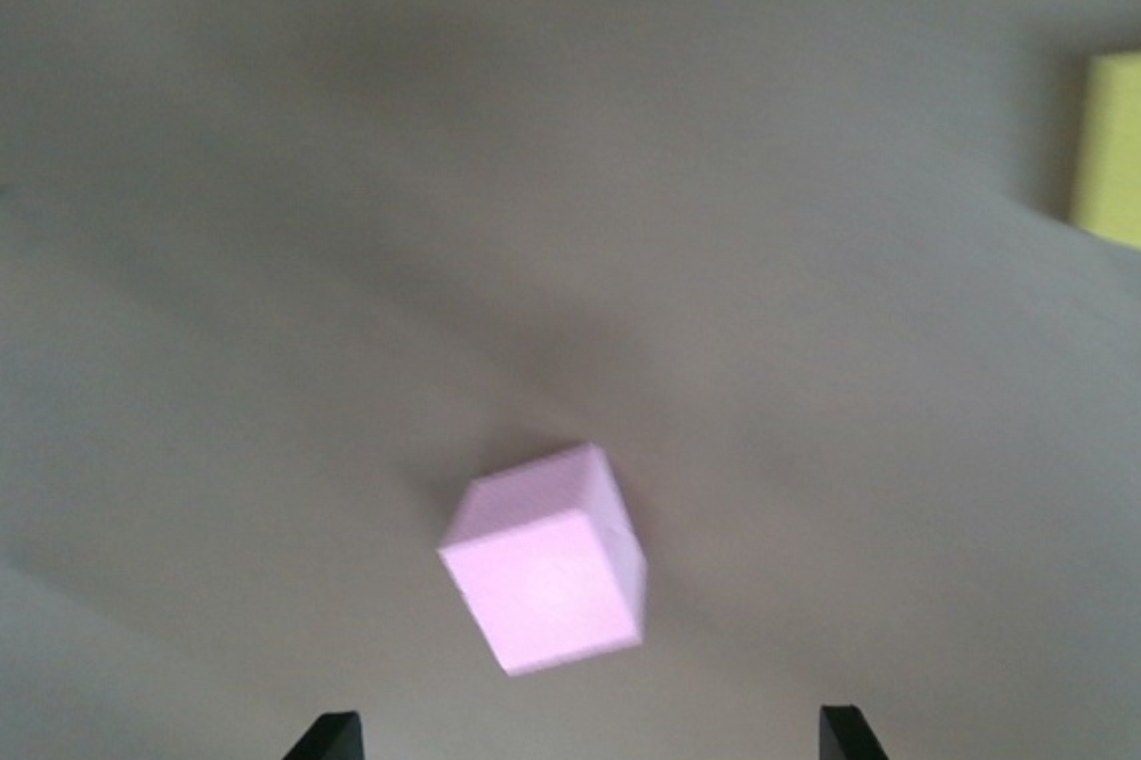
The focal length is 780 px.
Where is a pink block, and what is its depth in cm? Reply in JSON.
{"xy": [543, 563], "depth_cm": 29.3}
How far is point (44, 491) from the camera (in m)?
0.36
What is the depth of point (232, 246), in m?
0.31
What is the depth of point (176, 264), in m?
0.32
